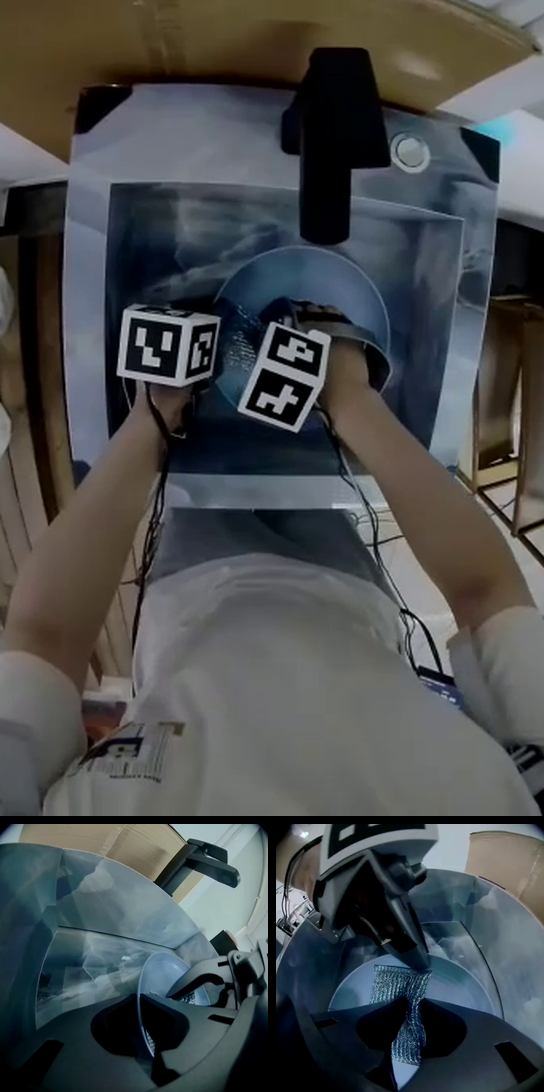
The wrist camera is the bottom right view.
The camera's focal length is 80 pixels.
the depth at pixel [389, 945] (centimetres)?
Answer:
I'd say 6.4 cm.
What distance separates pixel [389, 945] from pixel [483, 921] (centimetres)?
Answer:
Best guess: 18.6 cm.
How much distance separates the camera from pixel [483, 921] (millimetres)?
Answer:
It's 115 mm away.
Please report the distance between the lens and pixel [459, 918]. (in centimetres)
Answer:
The camera is 18.6 cm from pixel [459, 918].
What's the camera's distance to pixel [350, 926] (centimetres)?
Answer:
Maybe 6.5 cm.
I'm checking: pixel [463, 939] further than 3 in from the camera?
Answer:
yes
